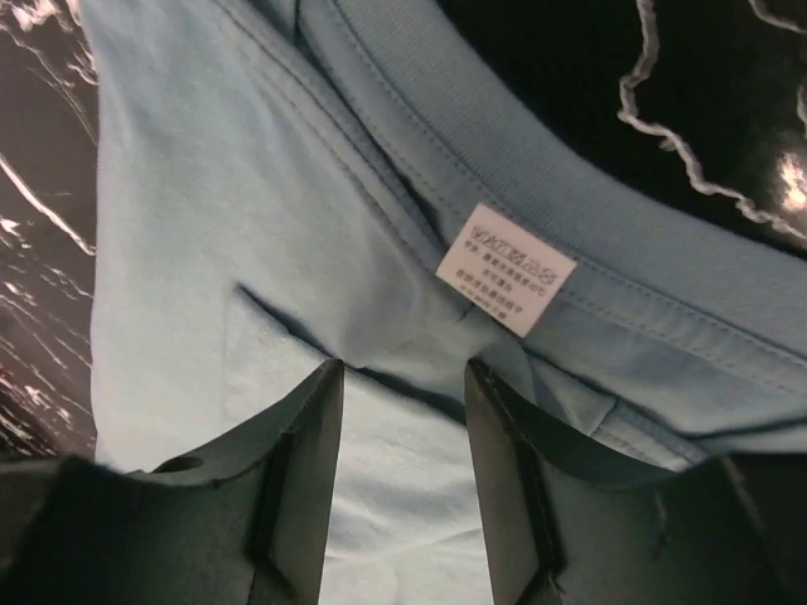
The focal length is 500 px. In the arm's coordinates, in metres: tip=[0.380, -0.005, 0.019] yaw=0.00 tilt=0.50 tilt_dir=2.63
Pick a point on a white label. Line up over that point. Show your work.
White label: pixel (497, 265)
Where the gripper would land: (407, 364)
Offset right in the image ≈ 0.024 m
Offset up in the image ≈ 0.042 m
Image right, in the arm's axes = (cos(yaw), sin(yaw)) = (cos(0.00), sin(0.00)) = (1.000, 0.000)
Image up, in the arm's axes = (-sin(yaw), cos(yaw)) = (0.000, 1.000)
Move = offset right × image right + offset up × image up = 0.024 × (1.000, 0.000) + 0.042 × (0.000, 1.000) = (0.024, 0.042) m
Target = tip + move = (0.380, -0.005) + (0.024, 0.042) = (0.404, 0.037) m
Distance to move = √(0.024² + 0.042²) = 0.048 m
Already lined up (within 0.02 m)? 0.048 ≥ 0.02, so no
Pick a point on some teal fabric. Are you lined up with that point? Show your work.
Teal fabric: pixel (267, 240)
Where the gripper would land: (407, 364)
Offset right in the image ≈ -0.046 m
Offset up in the image ≈ 0.033 m
Image right, in the arm's axes = (cos(yaw), sin(yaw)) = (cos(0.00), sin(0.00)) = (1.000, 0.000)
Image up, in the arm's axes = (-sin(yaw), cos(yaw)) = (0.000, 1.000)
Move = offset right × image right + offset up × image up = -0.046 × (1.000, 0.000) + 0.033 × (0.000, 1.000) = (-0.046, 0.033) m
Target = tip + move = (0.380, -0.005) + (-0.046, 0.033) = (0.334, 0.028) m
Distance to move = √((-0.046)² + 0.033²) = 0.057 m
Lined up (within 0.02 m)? 0.057 ≥ 0.02, so no
